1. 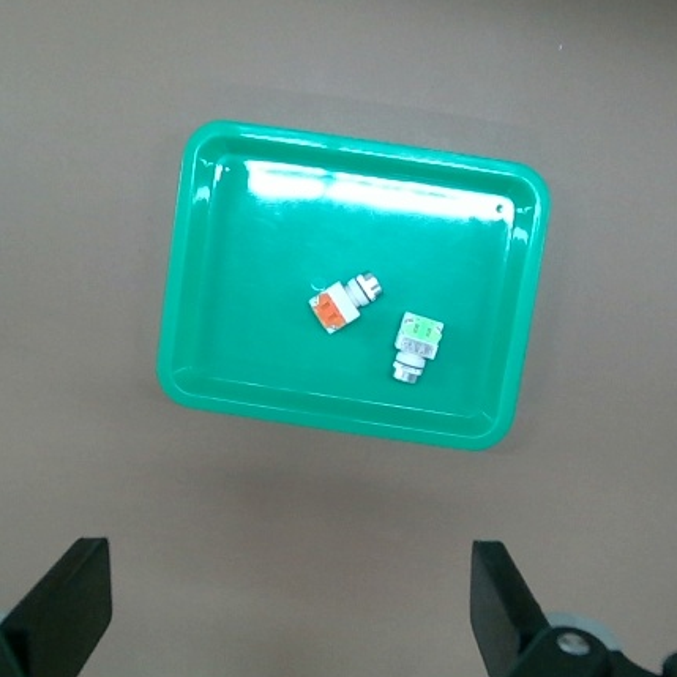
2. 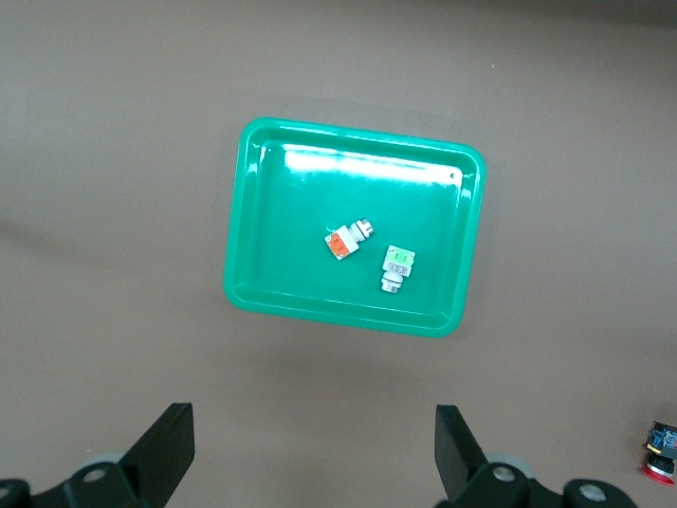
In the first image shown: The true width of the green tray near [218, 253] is 33.4 cm.
